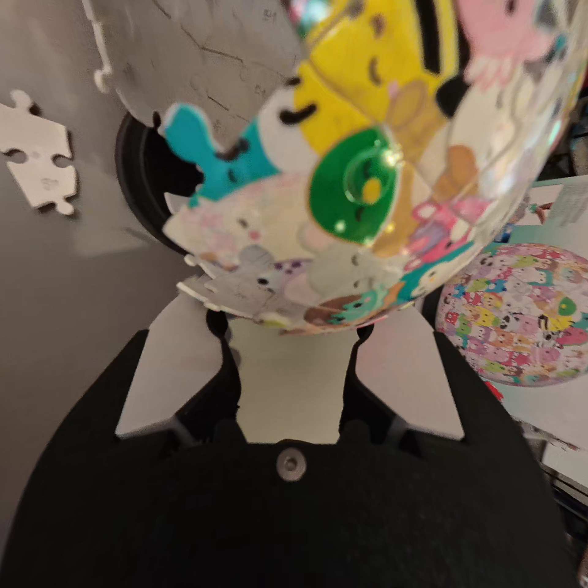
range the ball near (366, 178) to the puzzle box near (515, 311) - 240 millimetres
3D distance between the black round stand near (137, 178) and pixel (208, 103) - 50 millimetres
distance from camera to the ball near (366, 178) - 40 millimetres
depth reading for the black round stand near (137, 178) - 116 millimetres
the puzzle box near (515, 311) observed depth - 204 millimetres
